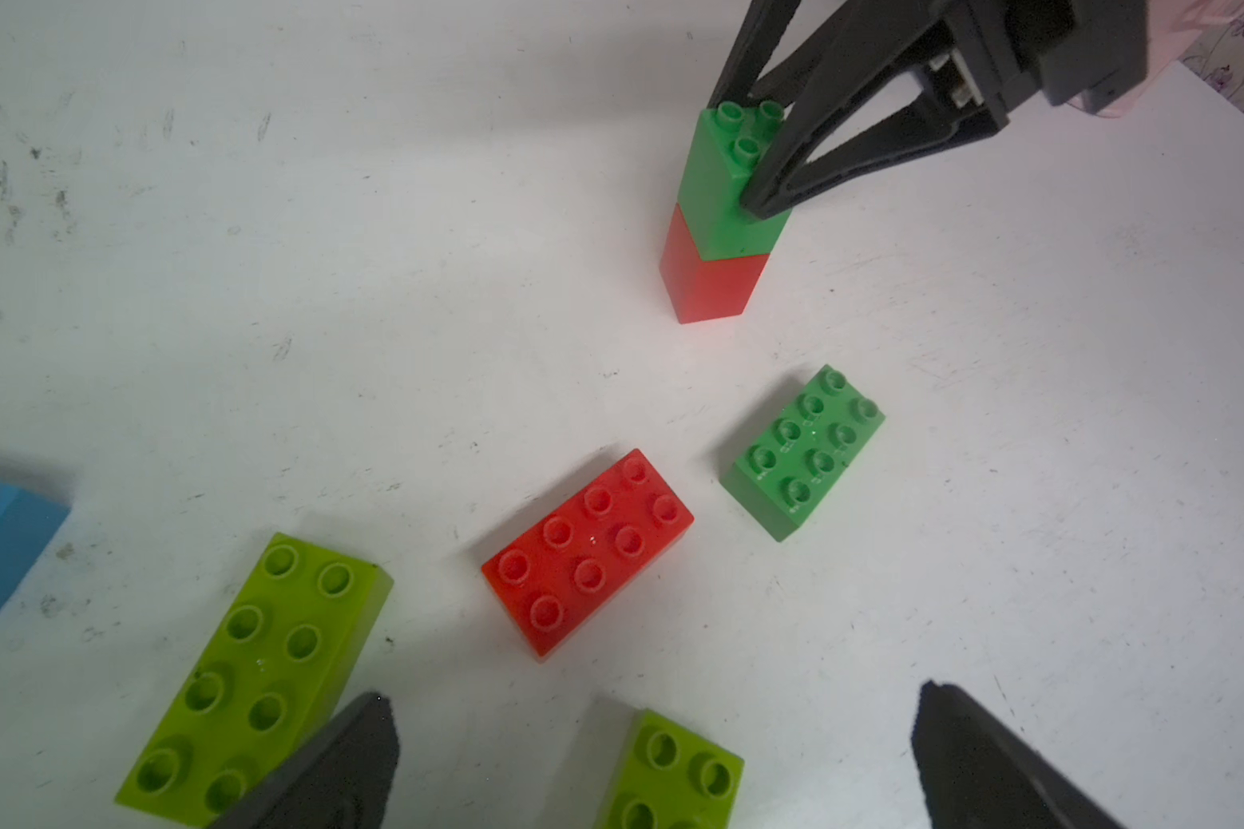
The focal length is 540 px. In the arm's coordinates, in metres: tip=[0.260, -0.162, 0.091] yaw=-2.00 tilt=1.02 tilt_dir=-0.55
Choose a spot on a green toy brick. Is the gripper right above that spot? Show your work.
Green toy brick: pixel (785, 473)
Where the gripper would land: (615, 733)
Error right in the image ~ 0.056 m
Error up in the image ~ 0.076 m
Image right, in the arm's axes = (cos(yaw), sin(yaw)) = (cos(-2.00), sin(-2.00)) = (-0.416, -0.909)
Image up, in the arm's axes = (-sin(yaw), cos(yaw)) = (0.909, -0.416)
Move = error right * image right + error up * image up = 0.056 * (-0.416, -0.909) + 0.076 * (0.909, -0.416) = (0.046, -0.083) m
Goal = tip + move = (0.260, -0.162) + (0.046, -0.083) = (0.306, -0.245) m
Distance to move = sqrt(0.046**2 + (-0.083)**2) = 0.095 m
Lined up (within 0.02 m)? 0.095 >= 0.02, so no
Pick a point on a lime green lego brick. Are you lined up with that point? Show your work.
Lime green lego brick: pixel (263, 687)
Where the gripper would land: (615, 733)
Error right in the image ~ -0.093 m
Error up in the image ~ 0.009 m
Image right, in the arm's axes = (cos(yaw), sin(yaw)) = (cos(-2.00), sin(-2.00)) = (-0.416, -0.909)
Image up, in the arm's axes = (-sin(yaw), cos(yaw)) = (0.909, -0.416)
Move = error right * image right + error up * image up = -0.093 * (-0.416, -0.909) + 0.009 * (0.909, -0.416) = (0.047, 0.081) m
Goal = tip + move = (0.260, -0.162) + (0.047, 0.081) = (0.307, -0.081) m
Distance to move = sqrt(0.047**2 + 0.081**2) = 0.094 m
Lined up (within 0.02 m)? 0.094 >= 0.02, so no
